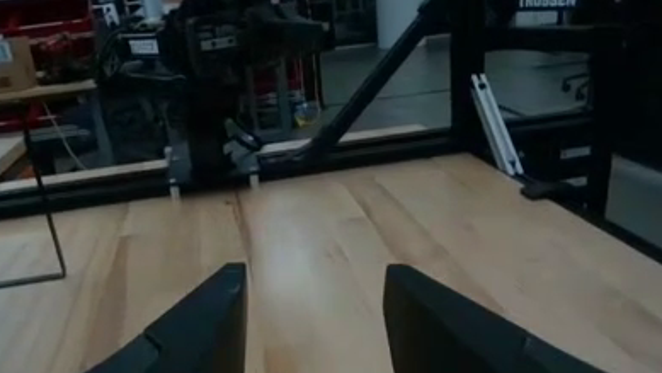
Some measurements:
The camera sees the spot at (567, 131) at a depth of 0.836 m.
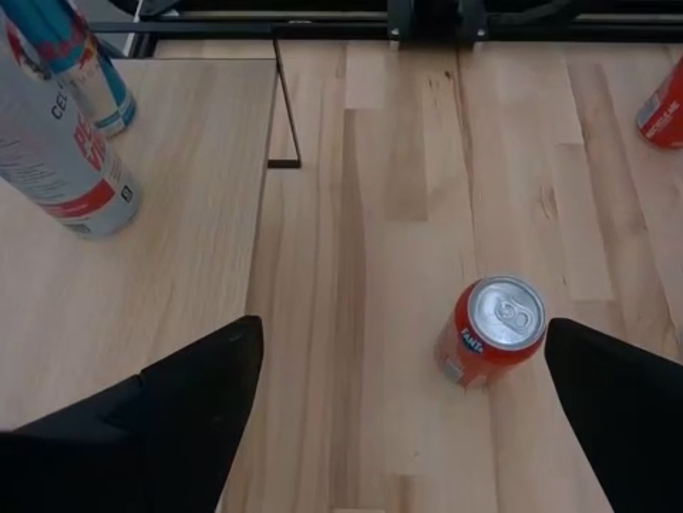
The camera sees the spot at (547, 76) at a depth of 0.563 m.
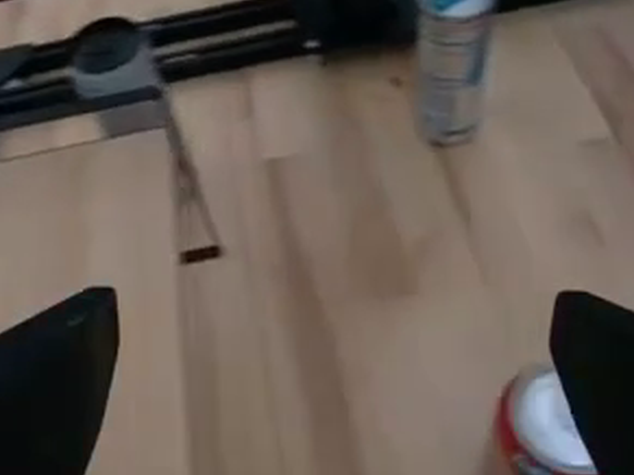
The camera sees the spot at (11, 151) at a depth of 0.635 m.
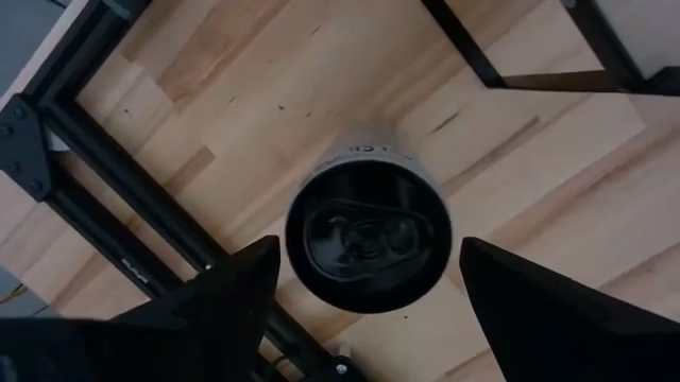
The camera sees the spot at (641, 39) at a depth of 0.096 m.
